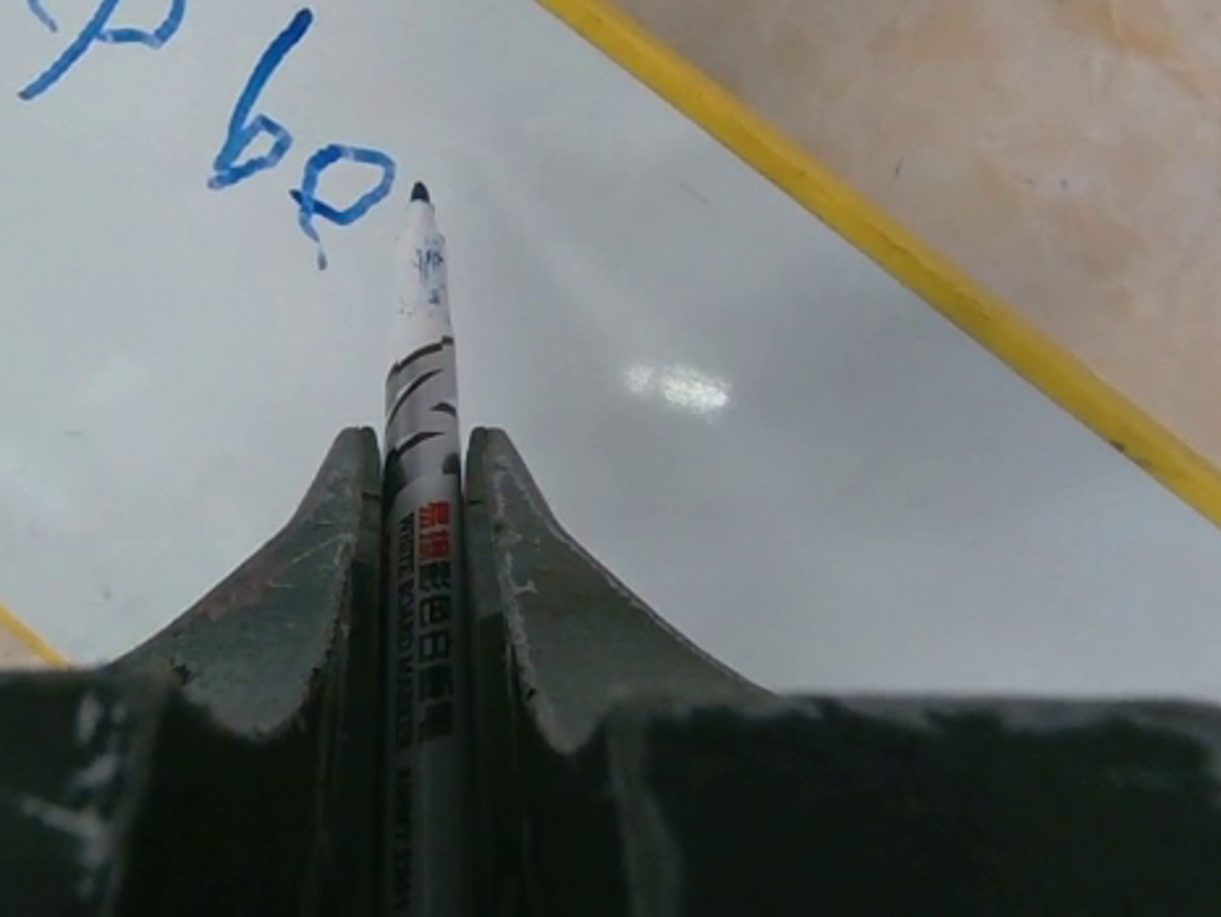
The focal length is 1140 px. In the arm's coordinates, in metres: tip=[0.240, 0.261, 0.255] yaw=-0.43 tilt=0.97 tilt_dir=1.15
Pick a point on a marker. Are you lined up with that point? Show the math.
Marker: pixel (423, 512)
Spot straight below the gripper: (461, 427)
Gap right in the image ~ -0.001 m
Gap up in the image ~ -0.004 m
Image right, in the arm's axes = (cos(yaw), sin(yaw)) = (cos(-0.43), sin(-0.43)) = (0.909, -0.417)
Image up, in the arm's axes = (-sin(yaw), cos(yaw)) = (0.417, 0.909)
Move = gap right * image right + gap up * image up = -0.001 * (0.909, -0.417) + (-0.004) * (0.417, 0.909) = (-0.003, -0.003) m
New position = tip + move = (0.240, 0.261) + (-0.003, -0.003) = (0.237, 0.258) m
Length of the move = sqrt((-0.003)**2 + (-0.003)**2) = 0.004 m
Lined up (within 0.02 m)? 0.004 < 0.02, so yes
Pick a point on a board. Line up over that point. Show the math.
Board: pixel (161, 24)
Spot straight below the gripper: (461, 427)
Gap right in the image ~ -0.059 m
Gap up in the image ~ 0.082 m
Image right, in the arm's axes = (cos(yaw), sin(yaw)) = (cos(-0.43), sin(-0.43)) = (0.909, -0.417)
Image up, in the arm's axes = (-sin(yaw), cos(yaw)) = (0.417, 0.909)
Move = gap right * image right + gap up * image up = -0.059 * (0.909, -0.417) + 0.082 * (0.417, 0.909) = (-0.019, 0.099) m
New position = tip + move = (0.240, 0.261) + (-0.019, 0.099) = (0.221, 0.360) m
Length of the move = sqrt((-0.019)**2 + 0.099**2) = 0.101 m
Lined up to begin with (within 0.02 m)? 0.101 >= 0.02, so no
